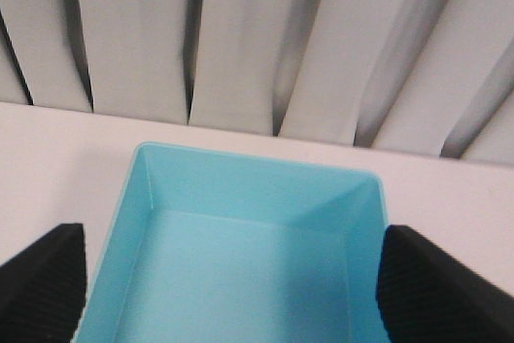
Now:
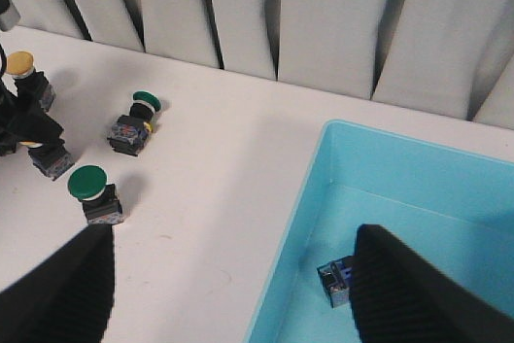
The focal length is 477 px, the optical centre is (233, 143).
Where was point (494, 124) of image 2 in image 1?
[295, 137]
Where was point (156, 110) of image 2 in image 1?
out of view
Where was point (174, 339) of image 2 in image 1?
out of view
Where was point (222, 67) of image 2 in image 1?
[30, 103]
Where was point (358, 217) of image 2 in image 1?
[182, 239]
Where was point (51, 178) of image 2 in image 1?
out of view
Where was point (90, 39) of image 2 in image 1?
out of view
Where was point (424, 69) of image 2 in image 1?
[228, 91]
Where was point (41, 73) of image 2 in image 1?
out of view
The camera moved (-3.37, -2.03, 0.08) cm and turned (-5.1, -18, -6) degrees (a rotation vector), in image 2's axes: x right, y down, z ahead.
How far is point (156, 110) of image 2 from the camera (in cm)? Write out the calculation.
In image 1: out of view, so can't triangulate
Depth by eye ≈ 61.6 cm
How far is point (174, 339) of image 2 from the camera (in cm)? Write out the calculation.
In image 1: out of view, so can't triangulate
Depth by eye ≈ 45.9 cm
